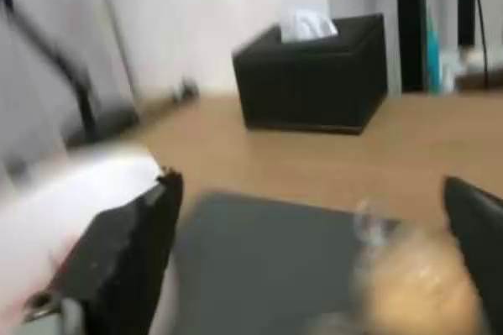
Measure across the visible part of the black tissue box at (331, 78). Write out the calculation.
Physical size ≈ 22.1 cm
Opposite edges: (238, 89), (386, 72)
Size in the image = √((386 - 238)² + (89 - 72)²) = 149 px
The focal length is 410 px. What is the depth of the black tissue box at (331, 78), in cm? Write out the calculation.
Distance from the camera = focal length · physical size / size in the image = 410 · 22.1 / 149 = 60.8 cm
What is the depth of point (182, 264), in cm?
43.4
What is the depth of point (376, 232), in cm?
39.5
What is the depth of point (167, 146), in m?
0.692
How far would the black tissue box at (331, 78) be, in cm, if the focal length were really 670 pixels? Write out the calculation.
Distance from the camera = focal length · physical size / size in the image = 670 · 22.1 / 149 = 99.4 cm
